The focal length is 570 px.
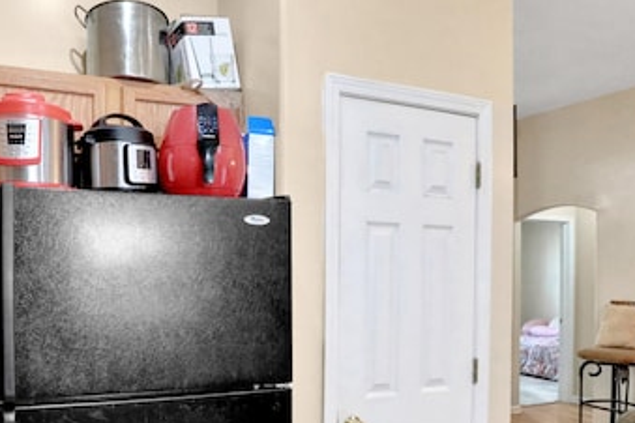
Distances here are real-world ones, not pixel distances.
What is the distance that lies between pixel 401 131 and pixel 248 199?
2.60 ft

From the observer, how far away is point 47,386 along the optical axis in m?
1.33

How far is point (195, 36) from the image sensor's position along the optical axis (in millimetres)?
2146

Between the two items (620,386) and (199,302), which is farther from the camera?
(620,386)

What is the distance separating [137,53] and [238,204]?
84 cm

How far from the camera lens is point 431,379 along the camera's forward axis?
7.29 feet

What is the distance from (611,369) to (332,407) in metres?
4.36

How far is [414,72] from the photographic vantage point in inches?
89.8

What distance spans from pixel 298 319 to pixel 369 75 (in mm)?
915

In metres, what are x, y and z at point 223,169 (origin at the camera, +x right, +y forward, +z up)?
(-0.29, 1.71, 0.12)

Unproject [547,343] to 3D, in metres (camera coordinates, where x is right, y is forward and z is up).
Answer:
(2.95, 7.83, -1.75)

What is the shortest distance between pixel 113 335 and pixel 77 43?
1.39 metres

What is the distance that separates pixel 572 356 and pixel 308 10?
5.82 meters

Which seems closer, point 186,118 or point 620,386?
point 186,118

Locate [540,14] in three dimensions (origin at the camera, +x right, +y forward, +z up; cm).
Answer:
(134, 391, 120)

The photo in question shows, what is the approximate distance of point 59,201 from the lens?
1.40 m

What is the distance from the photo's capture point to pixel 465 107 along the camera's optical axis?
238 cm

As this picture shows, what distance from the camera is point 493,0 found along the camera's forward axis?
251 centimetres

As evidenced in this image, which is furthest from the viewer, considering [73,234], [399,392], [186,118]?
[399,392]

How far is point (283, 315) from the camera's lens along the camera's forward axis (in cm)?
169

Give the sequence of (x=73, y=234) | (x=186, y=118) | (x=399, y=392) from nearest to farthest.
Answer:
(x=73, y=234) → (x=186, y=118) → (x=399, y=392)

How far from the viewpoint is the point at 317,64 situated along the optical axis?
6.77ft

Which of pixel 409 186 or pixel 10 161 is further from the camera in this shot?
pixel 409 186
